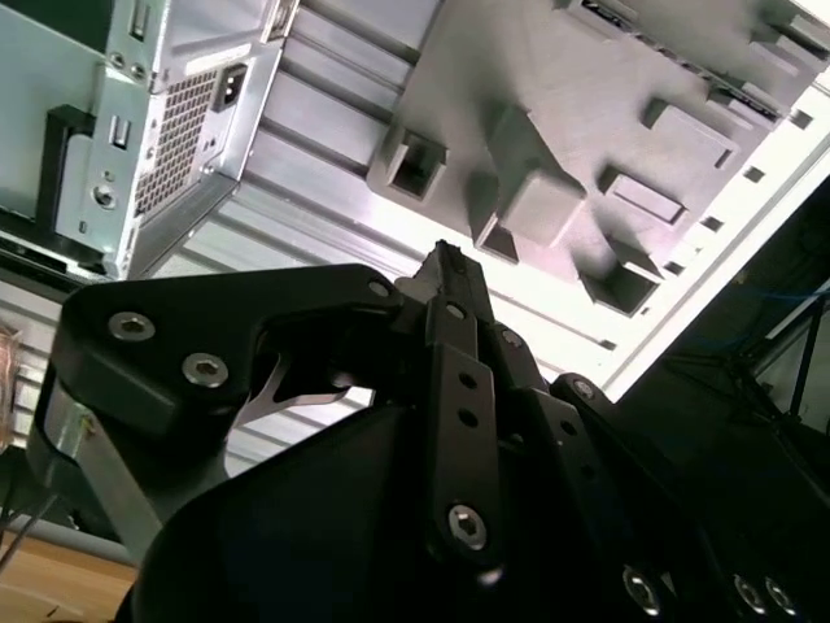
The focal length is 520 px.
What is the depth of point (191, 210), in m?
0.292
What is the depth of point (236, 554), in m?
0.057
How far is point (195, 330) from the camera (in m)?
0.083
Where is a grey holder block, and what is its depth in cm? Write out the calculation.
Pixel: (636, 278)
Edges: (599, 304), (643, 253)
Span in the image = √((643 − 599)² + (304 − 253)²) = 67 px
True span ≈ 4.7 cm
Distance = focal length × true span / span in the image = 520 × 4.7 / 67 = 36.5 cm
